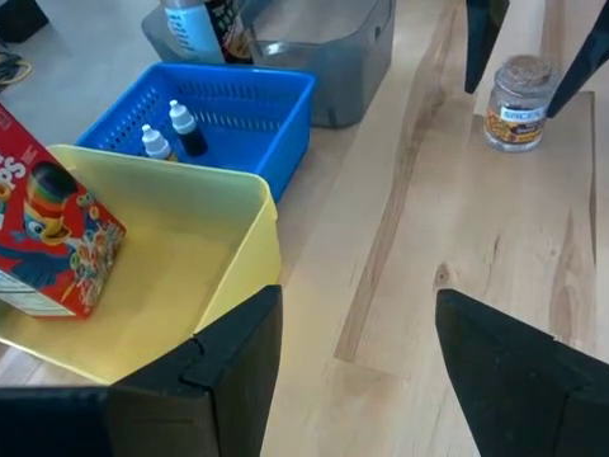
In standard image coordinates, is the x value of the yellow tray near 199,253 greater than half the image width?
No.

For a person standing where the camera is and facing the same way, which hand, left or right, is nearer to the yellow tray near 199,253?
Left.

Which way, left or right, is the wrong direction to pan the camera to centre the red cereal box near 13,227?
Right.

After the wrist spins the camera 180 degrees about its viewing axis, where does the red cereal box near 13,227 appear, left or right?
Right.

